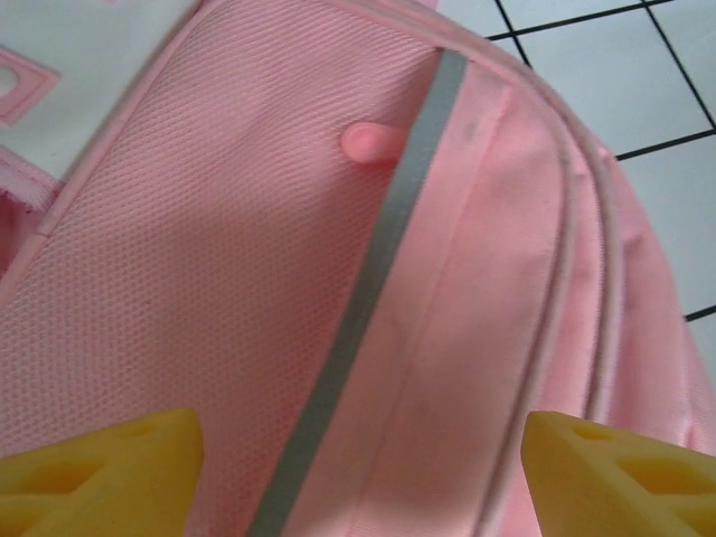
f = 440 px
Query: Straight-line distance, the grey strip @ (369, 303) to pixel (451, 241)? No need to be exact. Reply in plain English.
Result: The distance of the grey strip @ (369, 303) from pixel (451, 241) is about 3 centimeters.
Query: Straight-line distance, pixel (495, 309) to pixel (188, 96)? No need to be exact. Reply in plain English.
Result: The distance of pixel (495, 309) from pixel (188, 96) is about 11 centimeters.
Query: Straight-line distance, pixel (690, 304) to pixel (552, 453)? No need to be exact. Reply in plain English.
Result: The distance of pixel (690, 304) from pixel (552, 453) is about 22 centimeters.
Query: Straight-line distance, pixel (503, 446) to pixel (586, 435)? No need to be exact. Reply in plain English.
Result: The distance of pixel (503, 446) from pixel (586, 435) is about 4 centimeters.
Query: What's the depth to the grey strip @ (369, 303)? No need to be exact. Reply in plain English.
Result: Along the camera's viewing axis, the grey strip @ (369, 303) is 12 centimeters out.
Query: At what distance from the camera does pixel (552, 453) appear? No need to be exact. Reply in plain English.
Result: Looking through the camera, pixel (552, 453) is about 8 centimeters away.
